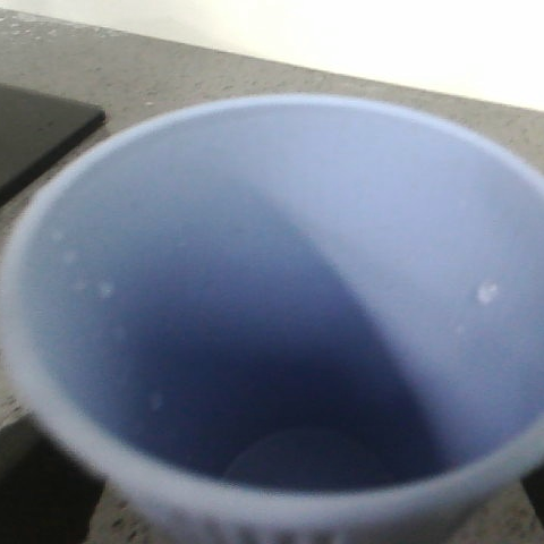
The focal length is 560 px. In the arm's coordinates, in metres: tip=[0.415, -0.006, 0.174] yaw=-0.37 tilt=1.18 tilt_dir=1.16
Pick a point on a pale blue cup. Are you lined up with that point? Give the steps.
Pale blue cup: pixel (299, 307)
Going straight down, the gripper lands at: (313, 513)
Gap right in the image ≈ -0.007 m
Gap up in the image ≈ 0.027 m
Image right, in the arm's axes = (cos(yaw), sin(yaw)) = (cos(-0.37), sin(-0.37)) = (0.932, -0.362)
Image up, in the arm's axes = (-sin(yaw), cos(yaw)) = (0.362, 0.932)
Move = gap right · image right + gap up · image up = -0.007 · (0.932, -0.362) + 0.027 · (0.362, 0.932) = (0.003, 0.028) m
New position = tip + move = (0.415, -0.006) + (0.003, 0.028) = (0.418, 0.022) m
Distance to move = √(0.003² + 0.028²) = 0.028 m
Lined up (within 0.02 m)? 0.028 ≥ 0.02, so no
